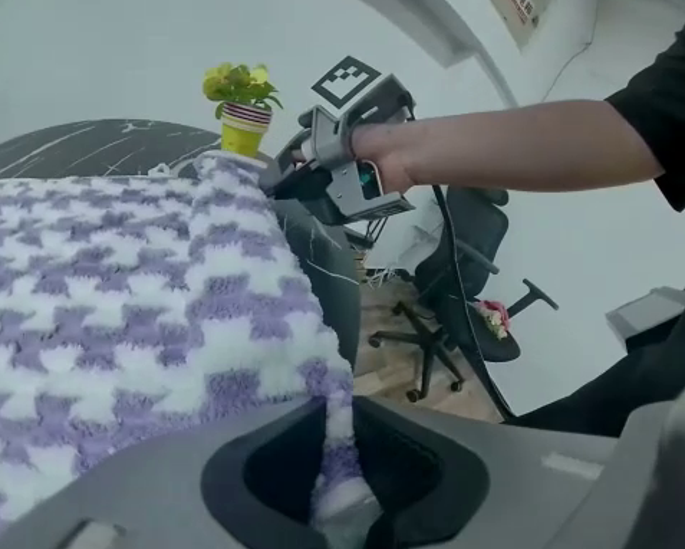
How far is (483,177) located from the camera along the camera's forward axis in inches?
6.51

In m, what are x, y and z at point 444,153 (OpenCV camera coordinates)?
(0.089, -0.106, 0.169)

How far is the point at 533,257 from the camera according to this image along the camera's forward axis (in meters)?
1.210

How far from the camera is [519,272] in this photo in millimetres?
1278

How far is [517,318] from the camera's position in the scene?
4.189ft

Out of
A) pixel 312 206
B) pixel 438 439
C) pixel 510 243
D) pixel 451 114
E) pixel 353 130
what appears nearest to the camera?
pixel 438 439

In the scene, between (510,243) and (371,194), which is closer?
(371,194)

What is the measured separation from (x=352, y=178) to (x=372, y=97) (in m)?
0.077

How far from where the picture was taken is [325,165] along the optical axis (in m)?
0.194

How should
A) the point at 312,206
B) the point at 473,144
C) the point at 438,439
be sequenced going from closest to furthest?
the point at 438,439 < the point at 473,144 < the point at 312,206

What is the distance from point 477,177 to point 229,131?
323 mm

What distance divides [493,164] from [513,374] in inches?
69.76

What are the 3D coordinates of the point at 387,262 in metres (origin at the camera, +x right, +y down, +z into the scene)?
(0.344, -0.097, 1.665)

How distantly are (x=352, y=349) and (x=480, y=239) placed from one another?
1.390m

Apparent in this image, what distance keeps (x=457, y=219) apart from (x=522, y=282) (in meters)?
0.649

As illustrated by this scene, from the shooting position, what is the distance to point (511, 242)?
1.313 m

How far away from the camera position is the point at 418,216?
141.3 cm

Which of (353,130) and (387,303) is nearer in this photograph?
(353,130)

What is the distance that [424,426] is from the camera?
2.66 inches

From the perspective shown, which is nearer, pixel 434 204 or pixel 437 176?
pixel 437 176

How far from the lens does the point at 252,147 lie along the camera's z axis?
0.297 meters

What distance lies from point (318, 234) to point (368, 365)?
39.42 inches

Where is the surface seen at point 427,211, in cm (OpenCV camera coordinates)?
(57.1, -42.7, 140.7)
